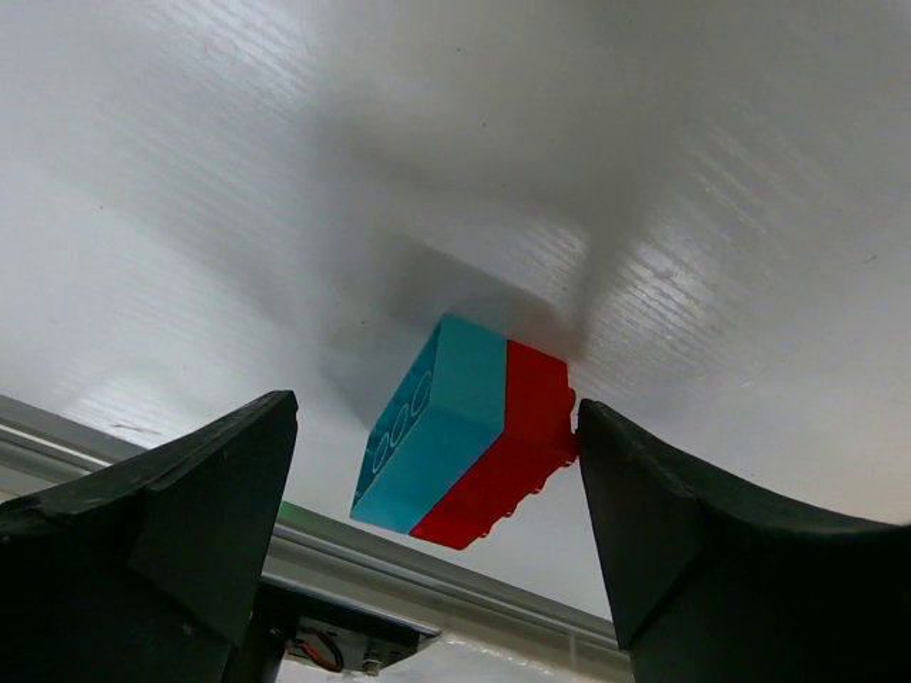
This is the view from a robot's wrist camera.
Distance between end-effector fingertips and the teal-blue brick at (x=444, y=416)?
2.0 centimeters

